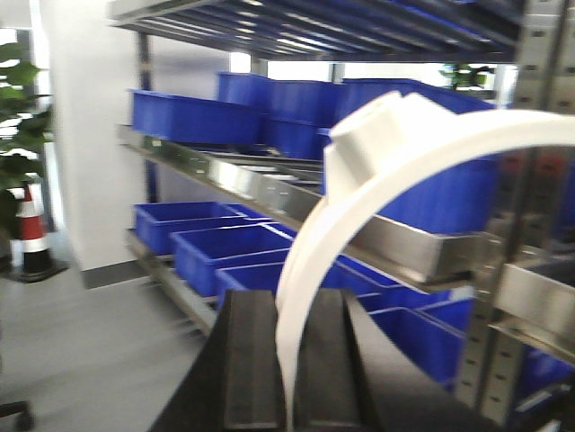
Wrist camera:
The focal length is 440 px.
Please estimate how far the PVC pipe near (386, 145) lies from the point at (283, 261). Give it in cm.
171.7 centimetres

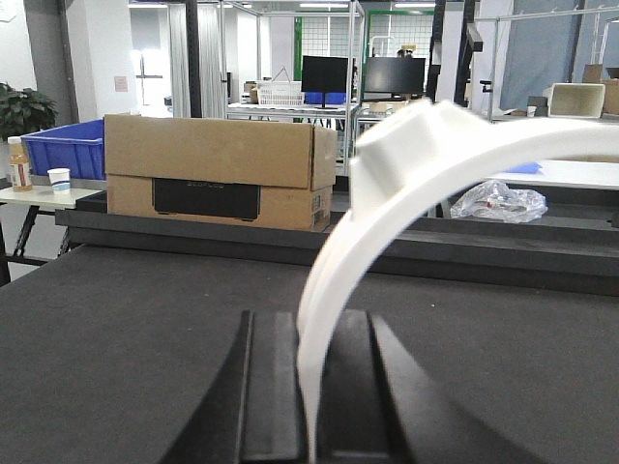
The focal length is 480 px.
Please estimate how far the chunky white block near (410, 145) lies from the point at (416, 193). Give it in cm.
0.9 centimetres

